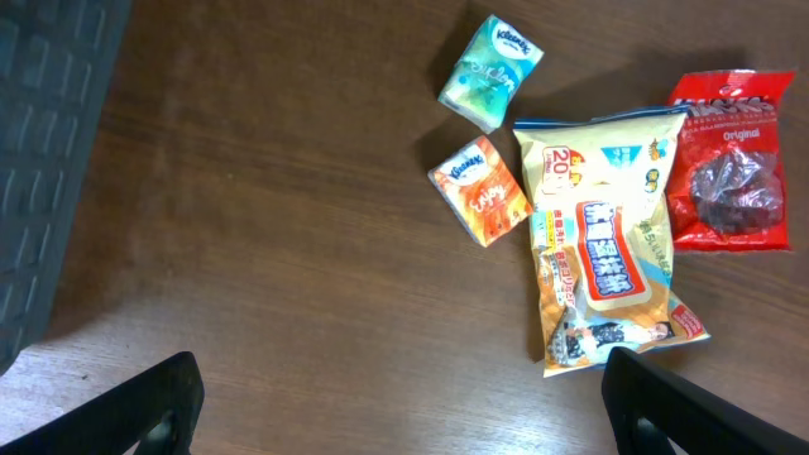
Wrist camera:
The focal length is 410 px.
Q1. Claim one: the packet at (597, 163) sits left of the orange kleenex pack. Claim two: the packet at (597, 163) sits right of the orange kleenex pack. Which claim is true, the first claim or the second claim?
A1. The second claim

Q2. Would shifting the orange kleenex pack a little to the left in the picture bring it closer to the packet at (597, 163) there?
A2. No

